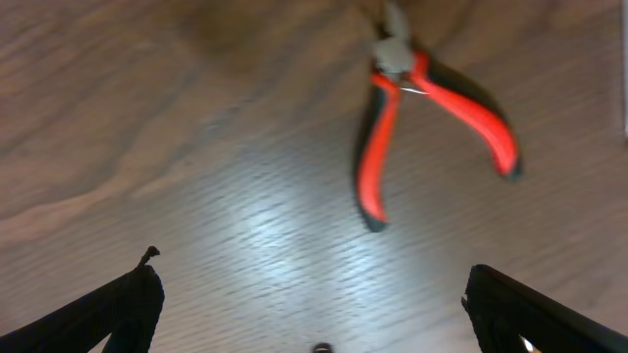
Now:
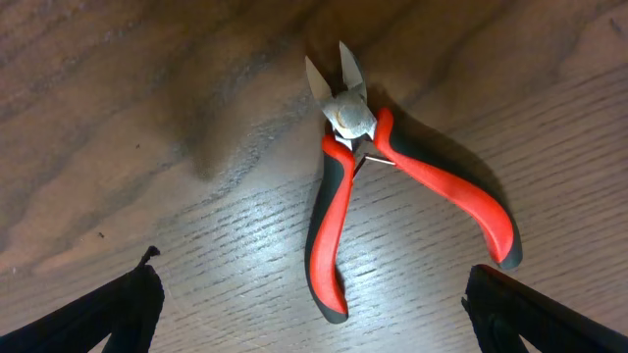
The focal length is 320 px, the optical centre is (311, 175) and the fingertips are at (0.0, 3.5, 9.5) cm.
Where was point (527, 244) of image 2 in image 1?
[527, 165]
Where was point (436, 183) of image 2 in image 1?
[460, 110]
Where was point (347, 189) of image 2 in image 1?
[392, 112]
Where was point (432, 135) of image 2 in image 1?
[454, 74]
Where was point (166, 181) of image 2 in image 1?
[245, 117]
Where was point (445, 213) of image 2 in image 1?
[464, 140]
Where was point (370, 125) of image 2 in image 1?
[411, 61]
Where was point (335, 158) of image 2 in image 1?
[382, 87]
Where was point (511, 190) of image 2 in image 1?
[513, 119]
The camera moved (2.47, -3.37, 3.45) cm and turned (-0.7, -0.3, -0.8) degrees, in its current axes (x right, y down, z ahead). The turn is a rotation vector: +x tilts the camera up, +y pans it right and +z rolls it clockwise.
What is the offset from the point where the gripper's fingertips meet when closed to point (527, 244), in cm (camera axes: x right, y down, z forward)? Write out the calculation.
Same point in image 1: (527, 165)
Lens distortion: small
With the camera's turn undone = (527, 165) rotated by (0.7, 0.3, 0.8) degrees = (530, 164)
Disparity in y = 164 - 244 = -80 px
Pixels from centre = 164 - 175 = -11 px
Depth = (focal length * move down - pixels from centre * move ahead) / disparity = (320 * (-3.37) - (-11) * 3.45) / (-80) = (-1078.4 - (-37.95)) / (-80) = -1040.45 / (-80) = 13.0 cm
Right of the camera ≈ 8.9 cm
Down from the camera ≈ 2.9 cm
Offset = (right, down, depth) - fingertips = (8.9, 2.9, 13.0) - (0.0, 3.5, 9.5) = (8.9, -0.6, 3.5) cm
If I closed now, would that point be between the fingertips? no
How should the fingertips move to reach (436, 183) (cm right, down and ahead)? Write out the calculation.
Same point in image 1: (460, 110)
Lens distortion: small
With the camera's turn undone = (460, 110) rotated by (0.7, 0.3, 0.8) degrees = (463, 108)
Disparity in y = 108 - 183 = -75 px
Pixels from centre = 108 - 175 = -67 px
Depth = (focal length * move down - pixels from centre * move ahead) / disparity = (320 * (-3.37) - (-67) * 3.45) / (-75) = (-1078.4 - (-231.15)) / (-75) = -847.25 / (-75) = 11.3 cm
Right of the camera = (x - centre x) * depth / focal length = (436 - 311) * 11.3 / 320 = 4.4 cm
Down from the camera = (y - centre y) * depth / focal length = (183 - 175) * 11.3 / 320 = 0.3 cm
Offset = (right, down, depth) - fingertips = (4.4, 0.3, 11.3) - (0.0, 3.5, 9.5) = (4.4, -3.2, 1.8) cm
If I closed now, would that point be between the fingertips? no
